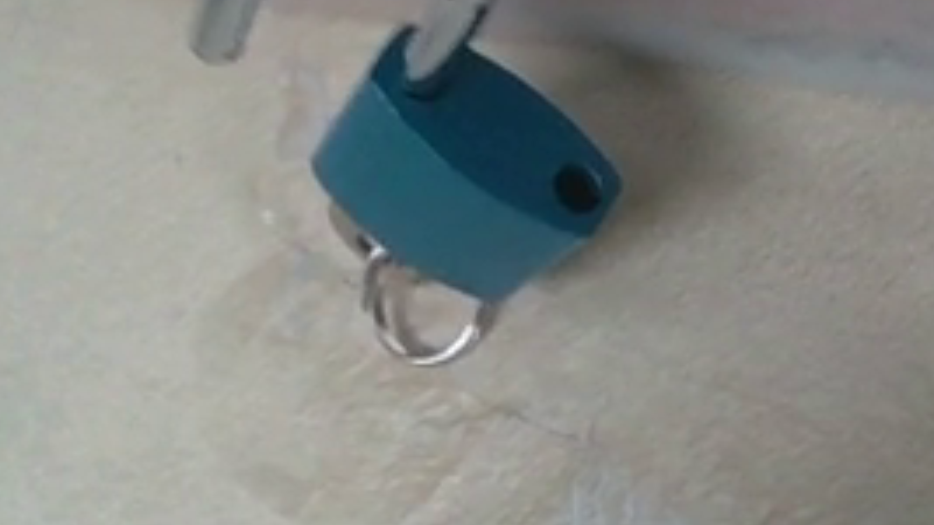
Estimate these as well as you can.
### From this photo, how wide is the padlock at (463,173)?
2.4 centimeters.

